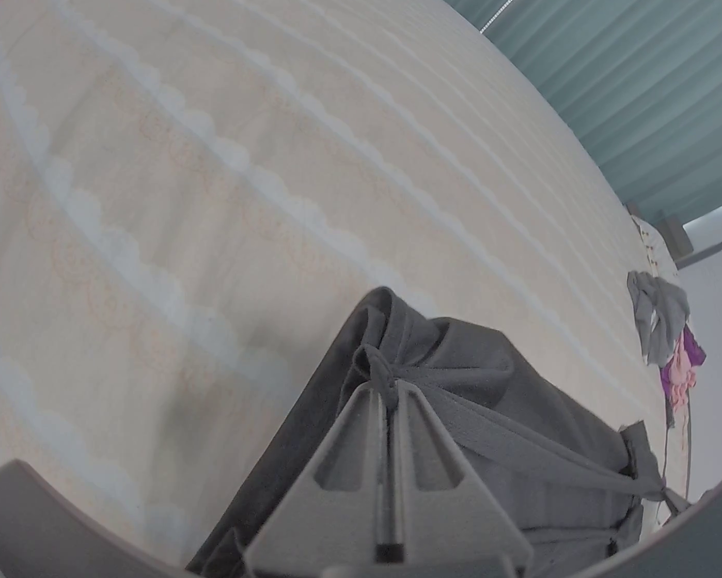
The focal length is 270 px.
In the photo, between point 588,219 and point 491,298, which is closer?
point 491,298

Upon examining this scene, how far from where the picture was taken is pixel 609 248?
17.05 inches

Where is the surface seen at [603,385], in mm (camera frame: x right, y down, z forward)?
(309, 138, 260)

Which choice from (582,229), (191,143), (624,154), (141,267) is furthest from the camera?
(624,154)

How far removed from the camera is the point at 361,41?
0.230m

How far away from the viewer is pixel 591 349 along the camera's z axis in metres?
0.261

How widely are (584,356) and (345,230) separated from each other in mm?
305

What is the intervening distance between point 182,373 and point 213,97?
0.158 metres

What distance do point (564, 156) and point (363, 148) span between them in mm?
625

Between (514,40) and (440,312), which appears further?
(514,40)

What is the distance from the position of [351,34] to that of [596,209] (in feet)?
2.115

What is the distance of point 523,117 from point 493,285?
463mm

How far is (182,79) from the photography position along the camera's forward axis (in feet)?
0.406

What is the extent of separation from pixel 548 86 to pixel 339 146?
142.8cm

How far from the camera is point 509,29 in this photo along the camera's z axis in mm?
751

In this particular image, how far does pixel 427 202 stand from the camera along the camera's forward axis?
0.193 m

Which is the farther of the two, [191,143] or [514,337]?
[514,337]

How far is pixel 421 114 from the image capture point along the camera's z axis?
230 millimetres

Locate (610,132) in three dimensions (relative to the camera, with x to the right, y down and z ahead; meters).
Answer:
(1.239, -0.745, 0.840)

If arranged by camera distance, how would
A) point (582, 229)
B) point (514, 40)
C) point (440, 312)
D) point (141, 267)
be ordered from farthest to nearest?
point (514, 40) → point (582, 229) → point (440, 312) → point (141, 267)

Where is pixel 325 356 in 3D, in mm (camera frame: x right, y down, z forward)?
(-17, 32, 126)

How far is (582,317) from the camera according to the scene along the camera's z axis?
0.268m

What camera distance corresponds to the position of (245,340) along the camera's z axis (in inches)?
4.46
